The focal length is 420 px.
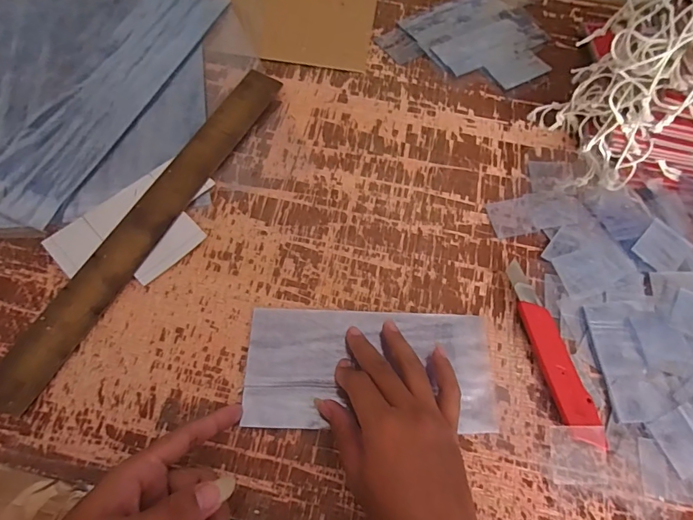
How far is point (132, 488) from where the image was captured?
27.3 cm

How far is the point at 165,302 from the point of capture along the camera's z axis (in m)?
0.401

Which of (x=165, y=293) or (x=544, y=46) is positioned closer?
(x=165, y=293)

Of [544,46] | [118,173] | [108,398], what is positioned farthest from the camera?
[544,46]

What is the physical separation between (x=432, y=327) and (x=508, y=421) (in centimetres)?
10.3

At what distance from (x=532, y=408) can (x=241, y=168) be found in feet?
1.253

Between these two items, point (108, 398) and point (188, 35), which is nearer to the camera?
point (108, 398)

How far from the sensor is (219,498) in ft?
0.914

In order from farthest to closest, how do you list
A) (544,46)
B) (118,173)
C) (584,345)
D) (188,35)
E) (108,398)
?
1. (544,46)
2. (188,35)
3. (118,173)
4. (584,345)
5. (108,398)

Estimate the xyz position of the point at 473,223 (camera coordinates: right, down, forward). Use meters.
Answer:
(0.138, -0.039, 0.461)

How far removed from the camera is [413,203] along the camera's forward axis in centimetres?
46.8

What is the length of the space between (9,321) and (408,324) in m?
0.375

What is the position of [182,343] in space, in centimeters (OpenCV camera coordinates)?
(-15.3, 7.8, 38.7)

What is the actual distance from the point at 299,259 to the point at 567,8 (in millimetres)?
588

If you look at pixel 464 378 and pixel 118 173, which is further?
pixel 118 173

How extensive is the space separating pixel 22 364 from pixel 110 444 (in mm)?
112

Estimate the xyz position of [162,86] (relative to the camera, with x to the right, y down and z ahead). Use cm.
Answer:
(-22.4, -21.0, 50.4)

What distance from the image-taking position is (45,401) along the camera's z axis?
35.9 cm

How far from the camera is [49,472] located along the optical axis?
0.338 m

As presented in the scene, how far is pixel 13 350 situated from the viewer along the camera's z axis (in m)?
0.374

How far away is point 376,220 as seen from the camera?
456mm

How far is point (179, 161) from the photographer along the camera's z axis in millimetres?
458

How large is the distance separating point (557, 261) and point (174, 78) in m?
0.490
